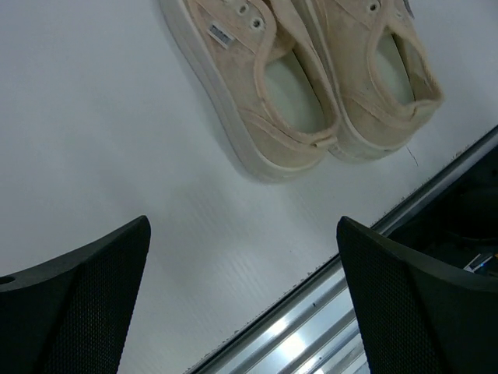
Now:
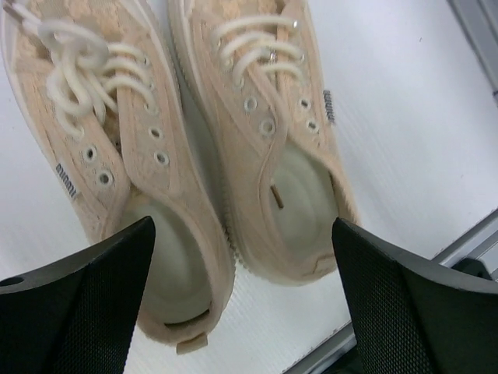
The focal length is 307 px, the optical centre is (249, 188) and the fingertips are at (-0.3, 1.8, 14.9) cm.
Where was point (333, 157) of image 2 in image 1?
[415, 37]
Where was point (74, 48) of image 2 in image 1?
out of view
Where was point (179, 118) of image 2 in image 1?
out of view
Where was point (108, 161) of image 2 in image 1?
[259, 11]
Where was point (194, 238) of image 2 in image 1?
[320, 81]
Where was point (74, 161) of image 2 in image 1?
[228, 18]
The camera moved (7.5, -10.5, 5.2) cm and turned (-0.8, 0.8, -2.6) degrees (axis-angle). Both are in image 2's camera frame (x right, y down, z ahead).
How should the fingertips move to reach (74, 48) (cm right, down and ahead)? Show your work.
Match in image 1: out of view, so can't triangulate
Depth ≈ 13.7 cm
Right of the camera ≈ -8.0 cm
Down from the camera ≈ -6.3 cm
Offset = (right, down, depth) − fingertips = (-8.0, -6.3, 13.7) − (-0.3, 1.8, 14.9) = (-7.7, -8.1, -1.2) cm
Between the fingers? no
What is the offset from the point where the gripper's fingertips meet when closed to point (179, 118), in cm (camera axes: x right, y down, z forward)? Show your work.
Match in image 1: out of view, so can't triangulate
Depth ≈ 17.5 cm
Right of the camera = (x − centre x) × depth ÷ focal length = (179 − 249) × 17.5 ÷ 307 = -4.0 cm
Down from the camera = (y − centre y) × depth ÷ focal length = (118 − 188) × 17.5 ÷ 307 = -4.0 cm
Offset = (right, down, depth) − fingertips = (-4.0, -4.0, 17.5) − (-0.3, 1.8, 14.9) = (-3.7, -5.8, 2.6) cm
Between the fingers? no
